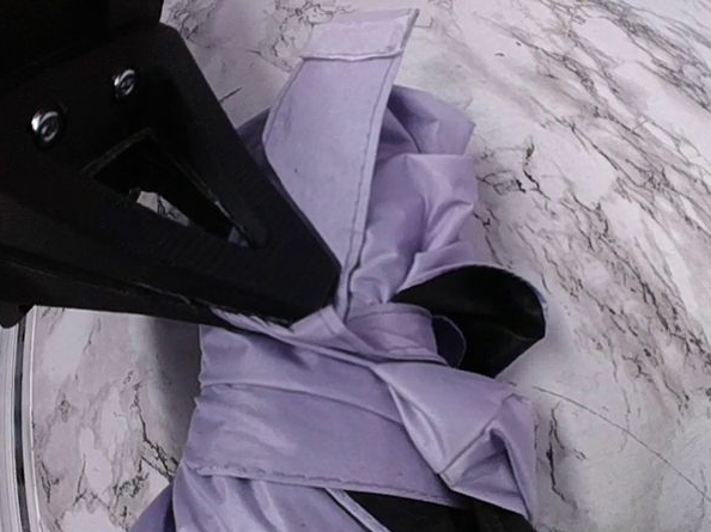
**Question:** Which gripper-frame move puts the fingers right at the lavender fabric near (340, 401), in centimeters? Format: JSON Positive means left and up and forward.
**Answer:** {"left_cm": 0.4, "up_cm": 3.9, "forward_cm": -0.7}

